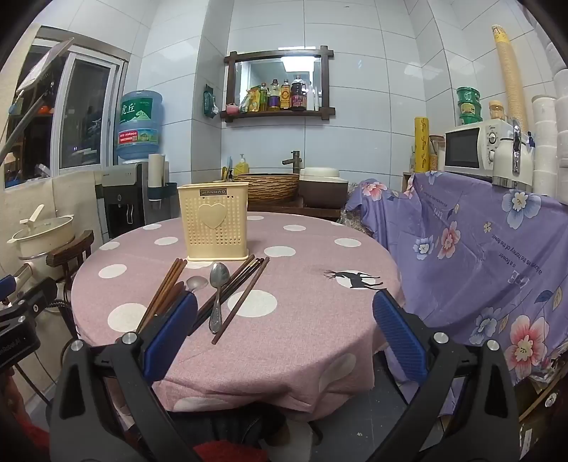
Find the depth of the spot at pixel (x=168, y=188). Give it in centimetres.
100 centimetres
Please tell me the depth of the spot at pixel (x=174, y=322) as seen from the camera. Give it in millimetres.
78 millimetres
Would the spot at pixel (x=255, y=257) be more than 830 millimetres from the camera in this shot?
No
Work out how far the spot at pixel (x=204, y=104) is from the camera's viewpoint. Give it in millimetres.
1101 millimetres
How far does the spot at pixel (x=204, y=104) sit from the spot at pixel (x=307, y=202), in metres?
0.87 metres
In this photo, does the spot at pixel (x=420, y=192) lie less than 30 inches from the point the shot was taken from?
No
